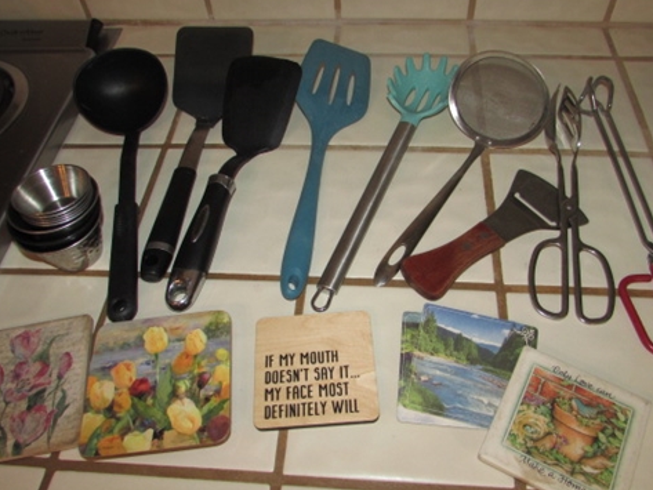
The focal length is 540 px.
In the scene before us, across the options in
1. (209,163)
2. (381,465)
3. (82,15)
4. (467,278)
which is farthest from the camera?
(82,15)

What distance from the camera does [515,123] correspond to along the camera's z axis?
61 centimetres

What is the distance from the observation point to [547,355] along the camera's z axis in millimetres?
454

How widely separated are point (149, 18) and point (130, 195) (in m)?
0.33

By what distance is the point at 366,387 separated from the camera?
0.45 metres

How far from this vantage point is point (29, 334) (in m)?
0.49

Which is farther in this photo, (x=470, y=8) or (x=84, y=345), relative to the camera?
(x=470, y=8)

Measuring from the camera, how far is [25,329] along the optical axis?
1.63 feet

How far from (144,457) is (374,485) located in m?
0.19

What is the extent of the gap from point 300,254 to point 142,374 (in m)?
0.17

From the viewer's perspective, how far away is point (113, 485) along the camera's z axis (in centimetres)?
43

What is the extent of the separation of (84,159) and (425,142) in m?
0.39

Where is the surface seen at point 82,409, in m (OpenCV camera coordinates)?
(-0.20, 0.13, 0.45)

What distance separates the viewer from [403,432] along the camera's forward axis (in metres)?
0.44

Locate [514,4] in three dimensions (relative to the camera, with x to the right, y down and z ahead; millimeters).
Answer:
(244, -311, 692)

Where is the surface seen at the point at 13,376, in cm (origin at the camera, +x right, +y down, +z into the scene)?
(-27, 11, 47)

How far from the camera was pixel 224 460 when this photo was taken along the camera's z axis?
1.41ft

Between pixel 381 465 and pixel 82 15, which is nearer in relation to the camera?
pixel 381 465

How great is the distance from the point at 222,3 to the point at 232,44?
99 mm

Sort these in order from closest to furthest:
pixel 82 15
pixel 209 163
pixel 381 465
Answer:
1. pixel 381 465
2. pixel 209 163
3. pixel 82 15

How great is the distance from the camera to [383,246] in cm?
53

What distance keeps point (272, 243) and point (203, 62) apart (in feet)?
0.87
